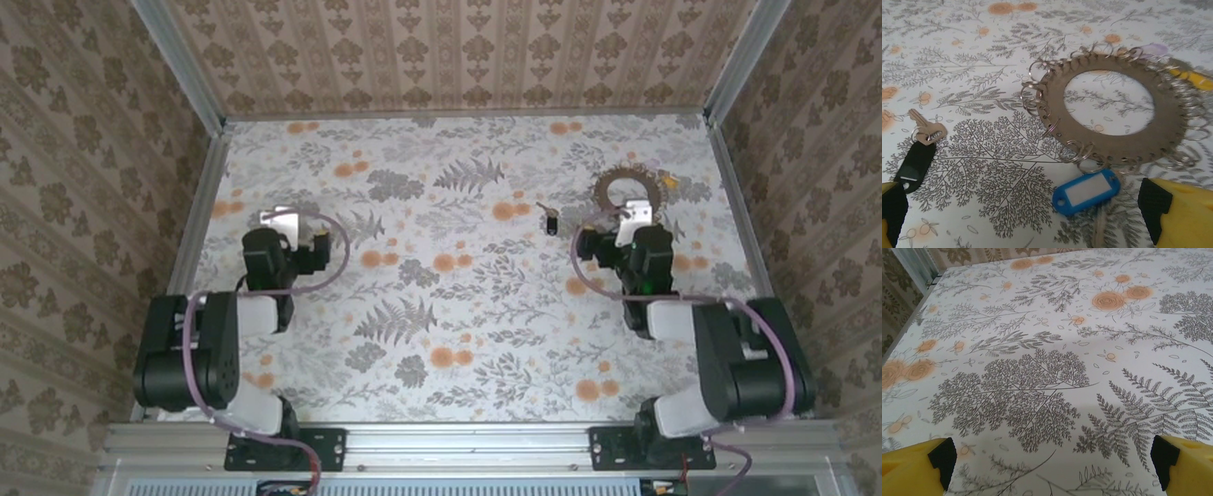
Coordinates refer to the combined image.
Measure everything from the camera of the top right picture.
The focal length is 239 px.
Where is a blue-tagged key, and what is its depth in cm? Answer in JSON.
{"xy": [1086, 190], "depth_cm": 16.8}
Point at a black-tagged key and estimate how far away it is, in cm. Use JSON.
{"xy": [926, 129], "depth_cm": 21.9}
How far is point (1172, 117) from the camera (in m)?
0.213
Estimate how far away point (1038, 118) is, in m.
0.223
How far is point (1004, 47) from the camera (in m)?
0.301
